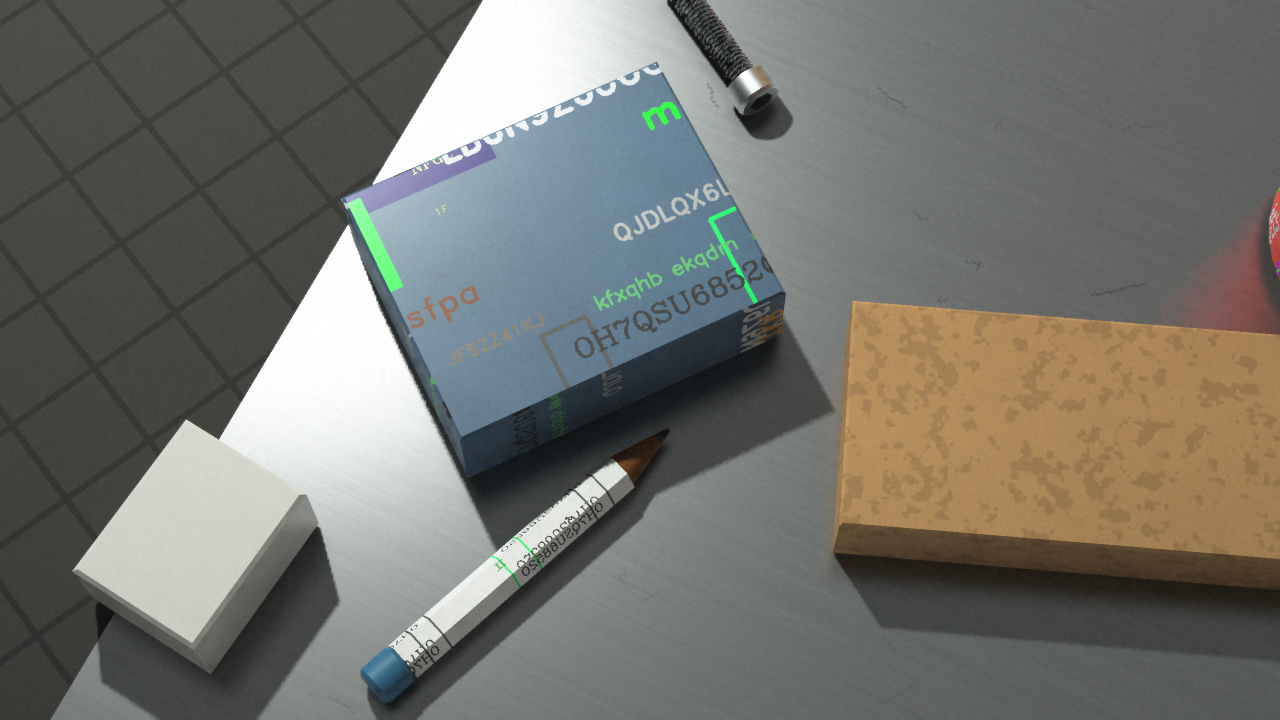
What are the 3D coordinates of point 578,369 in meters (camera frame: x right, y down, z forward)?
(-0.015, 0.002, 0.564)

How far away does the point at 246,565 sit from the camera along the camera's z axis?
55.0cm

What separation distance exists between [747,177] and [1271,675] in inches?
7.12

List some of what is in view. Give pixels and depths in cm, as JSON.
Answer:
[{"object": "block", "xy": [197, 546], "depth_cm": 55.2}, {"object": "bolt", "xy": [729, 58], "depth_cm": 61.6}]

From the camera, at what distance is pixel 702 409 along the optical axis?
0.590 meters

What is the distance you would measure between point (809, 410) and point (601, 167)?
8.0cm

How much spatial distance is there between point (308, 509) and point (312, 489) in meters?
0.018

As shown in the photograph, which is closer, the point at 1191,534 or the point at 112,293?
the point at 1191,534

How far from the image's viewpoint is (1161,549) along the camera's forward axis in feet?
1.813

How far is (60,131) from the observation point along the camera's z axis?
621 millimetres

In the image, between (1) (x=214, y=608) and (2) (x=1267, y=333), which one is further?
(2) (x=1267, y=333)

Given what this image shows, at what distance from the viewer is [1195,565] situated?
1.835ft

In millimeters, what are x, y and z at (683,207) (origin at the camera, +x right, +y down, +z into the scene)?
(11, -37, 580)

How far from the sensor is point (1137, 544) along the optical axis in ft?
1.815

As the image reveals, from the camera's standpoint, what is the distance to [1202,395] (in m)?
0.567

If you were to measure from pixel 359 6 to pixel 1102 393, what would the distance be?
0.732 feet

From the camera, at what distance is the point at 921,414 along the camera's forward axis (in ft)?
1.855
